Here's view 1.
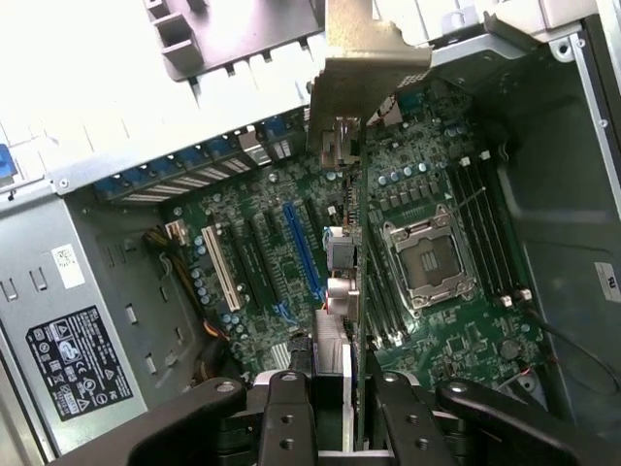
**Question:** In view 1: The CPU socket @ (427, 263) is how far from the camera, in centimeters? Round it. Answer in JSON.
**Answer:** {"value_cm": 38}

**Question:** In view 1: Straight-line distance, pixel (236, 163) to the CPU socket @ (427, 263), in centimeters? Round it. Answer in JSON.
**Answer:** {"value_cm": 21}

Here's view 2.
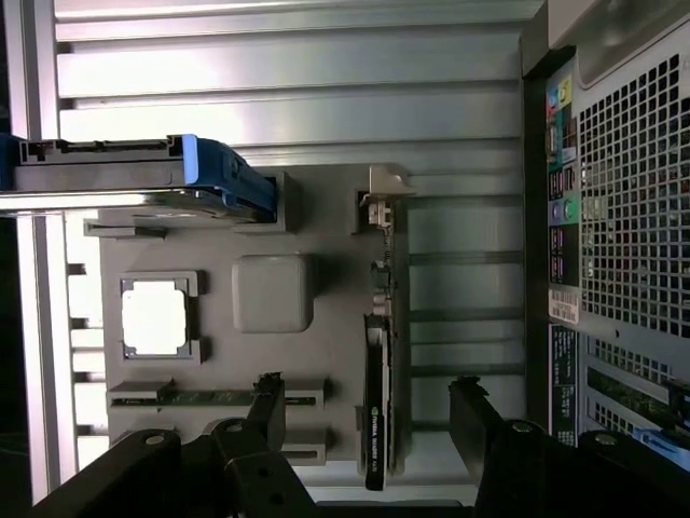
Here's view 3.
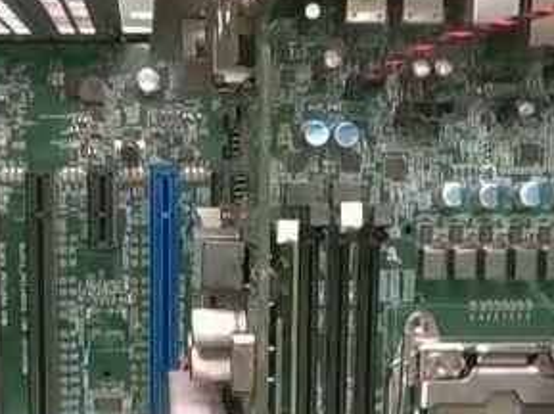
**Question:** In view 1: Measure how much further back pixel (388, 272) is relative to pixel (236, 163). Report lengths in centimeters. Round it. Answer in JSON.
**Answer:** {"value_cm": 8}

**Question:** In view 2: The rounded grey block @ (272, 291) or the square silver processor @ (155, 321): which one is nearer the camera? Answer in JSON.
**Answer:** {"value": "rounded grey block"}

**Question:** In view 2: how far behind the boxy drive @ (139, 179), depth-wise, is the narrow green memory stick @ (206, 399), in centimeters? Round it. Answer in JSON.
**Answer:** {"value_cm": 14}

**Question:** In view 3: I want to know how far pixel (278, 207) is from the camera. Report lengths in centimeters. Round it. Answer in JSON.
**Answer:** {"value_cm": 26}

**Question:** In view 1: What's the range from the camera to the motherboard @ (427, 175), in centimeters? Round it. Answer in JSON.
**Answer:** {"value_cm": 38}

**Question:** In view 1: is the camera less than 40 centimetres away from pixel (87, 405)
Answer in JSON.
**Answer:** {"value": true}

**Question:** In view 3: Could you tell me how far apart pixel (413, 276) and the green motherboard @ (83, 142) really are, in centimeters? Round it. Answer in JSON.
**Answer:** {"value_cm": 12}

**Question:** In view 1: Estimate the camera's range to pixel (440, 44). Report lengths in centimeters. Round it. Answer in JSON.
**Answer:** {"value_cm": 24}

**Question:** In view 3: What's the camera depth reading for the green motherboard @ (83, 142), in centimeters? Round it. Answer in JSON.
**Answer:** {"value_cm": 25}

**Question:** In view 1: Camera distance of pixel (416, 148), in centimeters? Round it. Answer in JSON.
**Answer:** {"value_cm": 38}

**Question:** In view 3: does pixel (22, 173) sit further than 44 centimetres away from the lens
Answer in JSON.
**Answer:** {"value": false}

